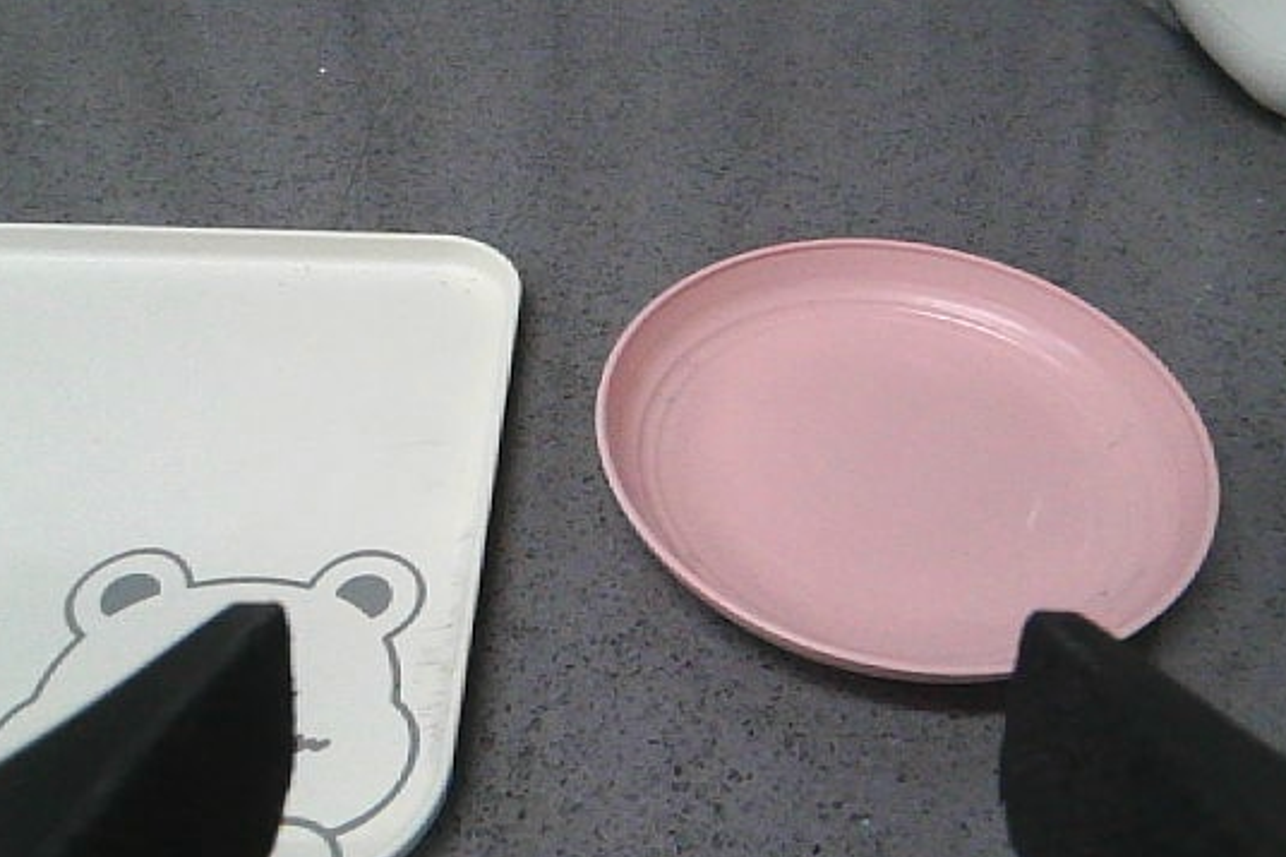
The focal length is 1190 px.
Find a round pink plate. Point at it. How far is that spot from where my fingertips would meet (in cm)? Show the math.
Where the fingertips would meet: at (661, 698), depth ~ 12.0 cm
Round pink plate: at (888, 447), depth ~ 41.3 cm
Ahead = object depth - fingertip depth = 41.3 - 12.0 = 29.3 cm
Right of the fingertips ~ 7.9 cm
Down from the fingertips ~ -1.4 cm
Distance = sqrt(ahead**2 + right**2 + down**2) = sqrt(29.3**2 + 7.9**2 + (-1.4)**2) = 30.4 cm
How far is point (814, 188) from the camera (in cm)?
54.5
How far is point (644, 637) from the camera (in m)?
0.360
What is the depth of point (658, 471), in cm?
39.6
